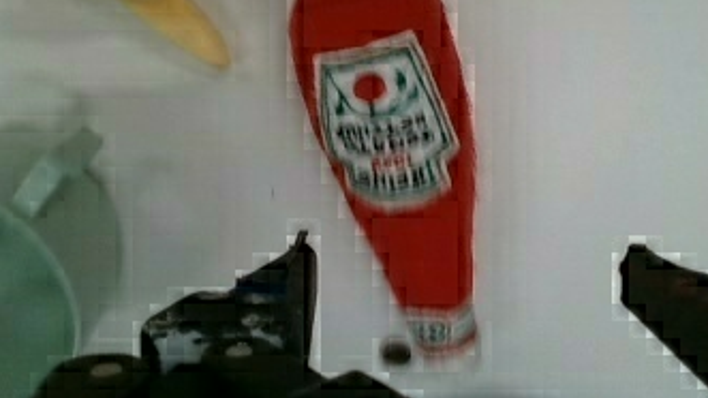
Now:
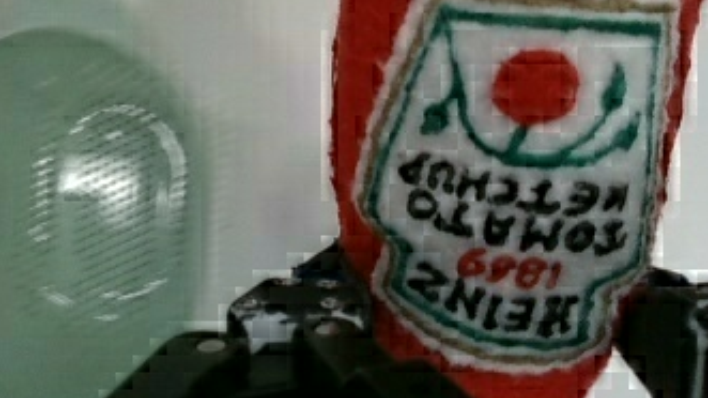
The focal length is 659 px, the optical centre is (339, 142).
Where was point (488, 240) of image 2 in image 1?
moved
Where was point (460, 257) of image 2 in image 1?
moved
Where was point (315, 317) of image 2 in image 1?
on the gripper
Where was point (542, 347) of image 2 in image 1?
moved
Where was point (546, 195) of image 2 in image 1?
moved
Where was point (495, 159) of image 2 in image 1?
moved
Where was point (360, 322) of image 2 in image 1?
on the gripper
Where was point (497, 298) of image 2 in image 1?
moved
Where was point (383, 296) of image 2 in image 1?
moved
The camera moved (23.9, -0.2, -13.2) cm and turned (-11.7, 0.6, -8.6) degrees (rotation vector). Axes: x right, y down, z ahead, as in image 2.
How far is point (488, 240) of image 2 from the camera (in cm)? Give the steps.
Match in image 1: it moved, so can't triangulate
Estimated depth: about 11.5 cm
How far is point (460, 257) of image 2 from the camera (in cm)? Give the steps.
Match in image 1: it moved, so can't triangulate
Estimated depth: about 11.7 cm
